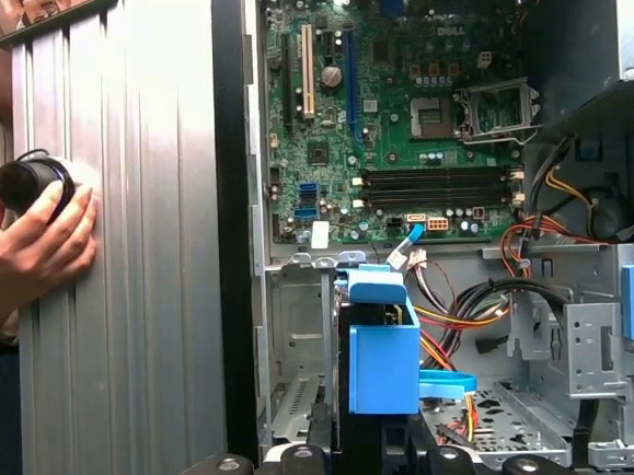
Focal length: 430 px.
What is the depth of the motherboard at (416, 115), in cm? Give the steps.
Actual size ≈ 24.9 cm
Endpoints: (267, 118), (534, 113)
Size in pixels = √((534 − 267)² + (118 − 113)²) = 267 px
Depth = focal length × actual size ÷ size in pixels = 430 × 24.9 ÷ 267 = 40.1 cm
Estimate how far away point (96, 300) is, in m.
0.444
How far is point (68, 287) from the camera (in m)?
0.445
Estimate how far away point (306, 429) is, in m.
0.296
